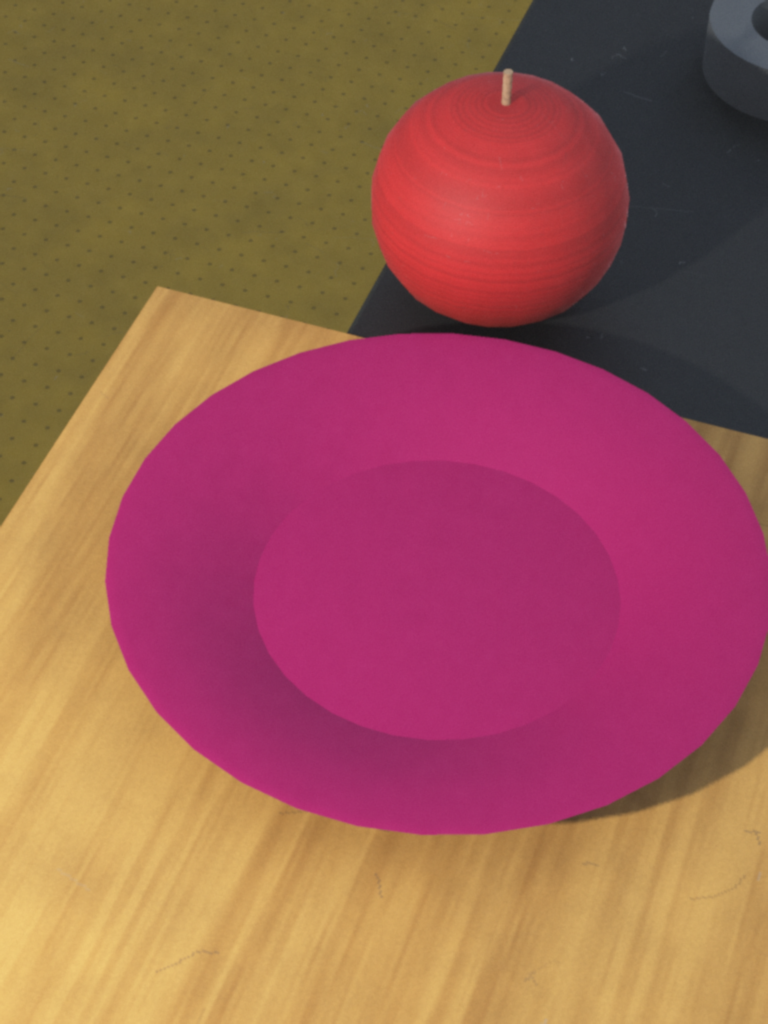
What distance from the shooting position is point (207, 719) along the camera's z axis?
1.591 feet

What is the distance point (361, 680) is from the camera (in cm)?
50.8

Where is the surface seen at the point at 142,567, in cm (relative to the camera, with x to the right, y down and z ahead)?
(-6.0, 1.4, 51.7)

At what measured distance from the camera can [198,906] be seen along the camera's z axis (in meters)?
0.469

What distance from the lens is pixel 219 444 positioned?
54.8 centimetres

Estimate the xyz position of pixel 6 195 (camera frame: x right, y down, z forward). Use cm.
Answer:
(-30.5, -25.6, 168.1)

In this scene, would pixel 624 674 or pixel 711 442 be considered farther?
pixel 711 442

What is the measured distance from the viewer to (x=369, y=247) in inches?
64.71

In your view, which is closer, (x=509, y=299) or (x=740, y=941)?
(x=740, y=941)

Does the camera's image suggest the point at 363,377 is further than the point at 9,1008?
Yes

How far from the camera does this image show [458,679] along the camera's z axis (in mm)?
508

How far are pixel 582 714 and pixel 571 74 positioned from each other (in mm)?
272

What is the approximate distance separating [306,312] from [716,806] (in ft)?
3.714

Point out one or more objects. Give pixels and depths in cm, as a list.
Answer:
- plate (438, 584): 52.9 cm

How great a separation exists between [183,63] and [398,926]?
1.437m

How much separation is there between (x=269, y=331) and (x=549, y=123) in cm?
10.1

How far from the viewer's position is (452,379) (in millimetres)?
567

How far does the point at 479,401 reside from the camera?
1.850ft
